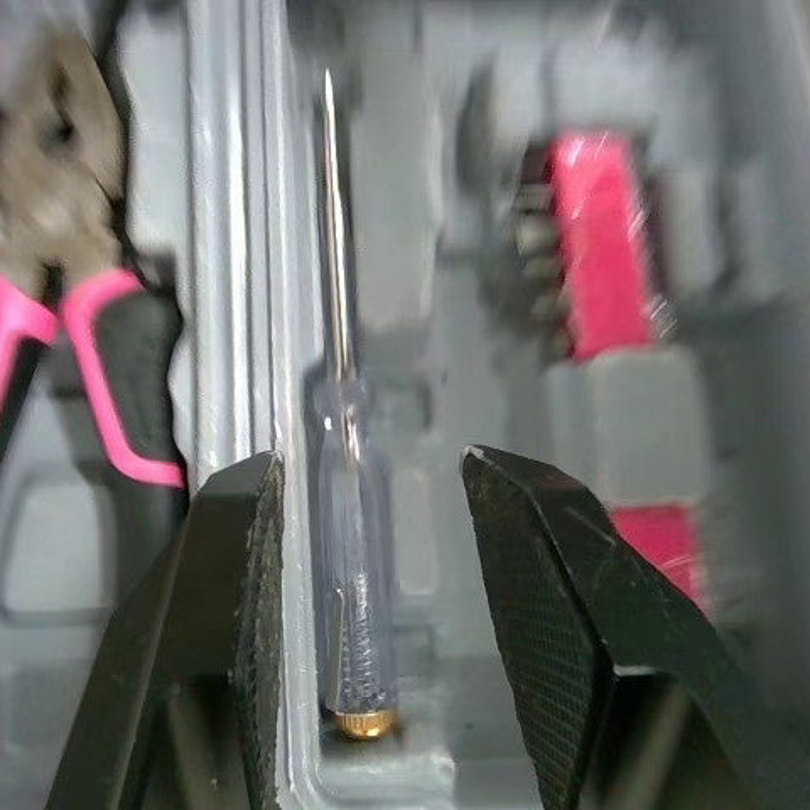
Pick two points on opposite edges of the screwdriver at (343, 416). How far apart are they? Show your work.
Actual size: about 13.9 cm
Endpoints: (324, 73), (361, 739)
Size in pixels = sqrt((361 - 324)^2 + (739 - 73)^2) = 667 px
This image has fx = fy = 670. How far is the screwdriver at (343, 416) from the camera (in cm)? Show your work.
Distance from the camera = focal length * actual size / size in pixels = 670 * 13.9 / 667 = 14.0 cm
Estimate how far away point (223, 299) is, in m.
0.135
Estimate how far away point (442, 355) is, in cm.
14.0
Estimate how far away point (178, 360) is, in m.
0.133
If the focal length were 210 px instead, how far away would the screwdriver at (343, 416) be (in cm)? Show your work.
Distance from the camera = focal length * actual size / size in pixels = 210 * 13.9 / 667 = 4.4 cm
